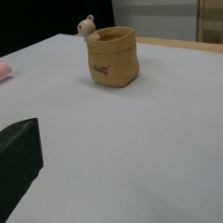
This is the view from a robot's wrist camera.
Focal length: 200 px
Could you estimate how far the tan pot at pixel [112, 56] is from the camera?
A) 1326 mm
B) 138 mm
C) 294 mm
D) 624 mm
C

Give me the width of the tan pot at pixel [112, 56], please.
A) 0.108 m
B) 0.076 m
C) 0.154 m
B

